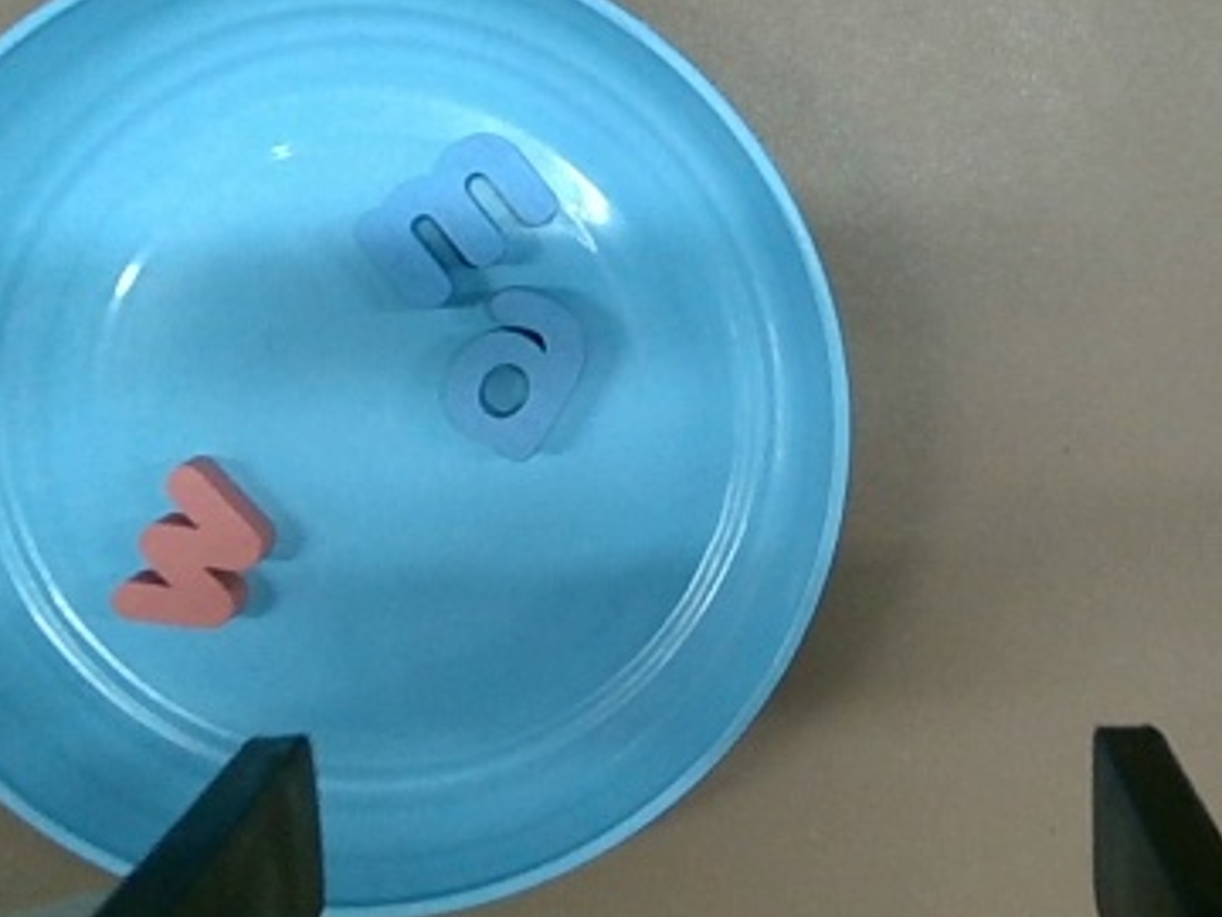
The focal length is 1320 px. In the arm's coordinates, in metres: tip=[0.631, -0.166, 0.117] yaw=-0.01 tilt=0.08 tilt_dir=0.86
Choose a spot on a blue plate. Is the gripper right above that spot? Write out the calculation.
Blue plate: pixel (113, 273)
Where the gripper would land: (711, 525)
Error right in the image ≈ -0.124 m
Error up in the image ≈ 0.055 m
Image right, in the arm's axes = (cos(yaw), sin(yaw)) = (cos(-0.01), sin(-0.01)) = (1.000, -0.010)
Image up, in the arm's axes = (-sin(yaw), cos(yaw)) = (0.010, 1.000)
Move = error right × image right + error up × image up = -0.124 × (1.000, -0.010) + 0.055 × (0.010, 1.000) = (-0.123, 0.056) m
New position = tip + move = (0.631, -0.166) + (-0.123, 0.056) = (0.508, -0.110) m
Distance to move = √((-0.123)² + 0.056²) = 0.135 m
Lined up (within 0.02 m)? 0.135 ≥ 0.02, so no
